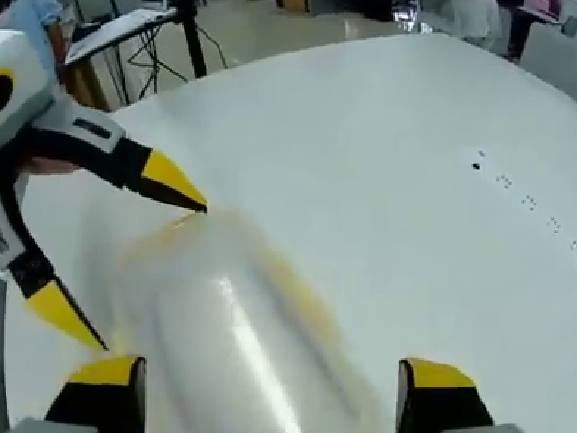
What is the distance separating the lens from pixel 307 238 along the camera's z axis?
287 millimetres

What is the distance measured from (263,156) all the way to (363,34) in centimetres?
352.6

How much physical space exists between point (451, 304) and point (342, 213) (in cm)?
13.7

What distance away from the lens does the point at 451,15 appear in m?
1.526

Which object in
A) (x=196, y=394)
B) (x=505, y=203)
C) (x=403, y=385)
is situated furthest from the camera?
(x=505, y=203)

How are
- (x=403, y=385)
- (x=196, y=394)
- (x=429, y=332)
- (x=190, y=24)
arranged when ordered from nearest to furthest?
(x=403, y=385) → (x=196, y=394) → (x=429, y=332) → (x=190, y=24)

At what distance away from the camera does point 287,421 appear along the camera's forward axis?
178 mm

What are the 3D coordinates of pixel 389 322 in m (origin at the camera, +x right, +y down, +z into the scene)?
(0.080, 0.083, 0.224)

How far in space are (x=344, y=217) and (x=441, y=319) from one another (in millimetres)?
134

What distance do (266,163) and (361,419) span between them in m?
0.290

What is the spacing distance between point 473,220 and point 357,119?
0.734 feet

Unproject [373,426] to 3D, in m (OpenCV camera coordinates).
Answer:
(0.061, 0.143, 0.171)

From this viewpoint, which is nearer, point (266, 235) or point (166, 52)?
point (266, 235)

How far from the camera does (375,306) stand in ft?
0.772

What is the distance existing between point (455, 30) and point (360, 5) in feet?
10.023

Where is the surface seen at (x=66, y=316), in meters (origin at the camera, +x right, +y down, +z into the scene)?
(-0.117, 0.054, 0.128)

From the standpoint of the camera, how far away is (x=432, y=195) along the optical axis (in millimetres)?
314

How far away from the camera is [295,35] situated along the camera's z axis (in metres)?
3.146

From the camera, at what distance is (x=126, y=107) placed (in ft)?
1.768

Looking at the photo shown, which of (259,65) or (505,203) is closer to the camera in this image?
(505,203)

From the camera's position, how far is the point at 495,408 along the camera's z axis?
0.161 meters

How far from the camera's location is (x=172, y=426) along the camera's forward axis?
0.174 m
